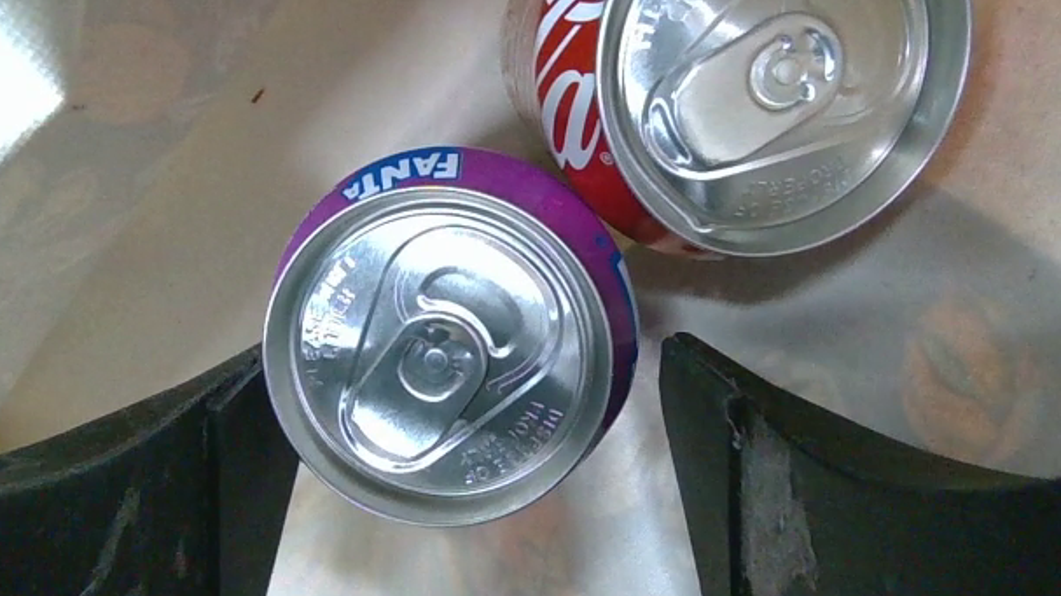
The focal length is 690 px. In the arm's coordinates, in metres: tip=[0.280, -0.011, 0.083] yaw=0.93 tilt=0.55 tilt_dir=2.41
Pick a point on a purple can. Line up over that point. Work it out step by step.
Purple can: pixel (453, 318)
Spot straight below the gripper: (500, 338)
Offset right in the picture ≈ -0.008 m
Offset up in the picture ≈ 0.025 m
Picture right, in the arm's axes = (cos(yaw), sin(yaw)) = (cos(0.93), sin(0.93)) = (0.598, 0.802)
Picture up, in the arm's axes = (-sin(yaw), cos(yaw)) = (-0.802, 0.598)
Move = offset right × picture right + offset up × picture up = -0.008 × (0.598, 0.802) + 0.025 × (-0.802, 0.598) = (-0.025, 0.009) m
Target = tip + move = (0.280, -0.011) + (-0.025, 0.009) = (0.255, -0.002) m
Distance to move = √((-0.025)² + 0.009²) = 0.027 m
Lined up already (within 0.02 m)? 0.027 ≥ 0.02, so no
